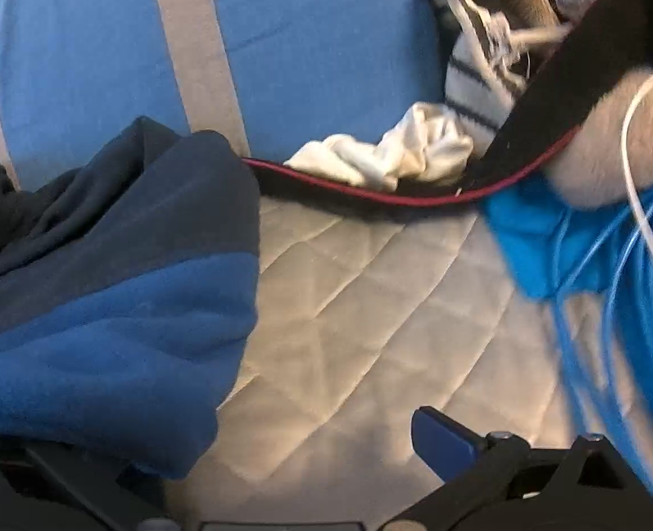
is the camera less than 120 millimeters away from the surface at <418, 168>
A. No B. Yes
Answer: A
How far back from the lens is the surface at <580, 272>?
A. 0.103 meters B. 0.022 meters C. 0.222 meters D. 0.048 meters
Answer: C
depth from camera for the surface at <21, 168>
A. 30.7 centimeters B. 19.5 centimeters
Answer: A
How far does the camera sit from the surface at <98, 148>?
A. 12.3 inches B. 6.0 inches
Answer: A
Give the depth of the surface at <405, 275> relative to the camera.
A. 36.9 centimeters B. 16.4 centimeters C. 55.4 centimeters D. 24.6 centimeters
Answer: D
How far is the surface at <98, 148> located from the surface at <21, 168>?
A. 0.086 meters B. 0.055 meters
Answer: A
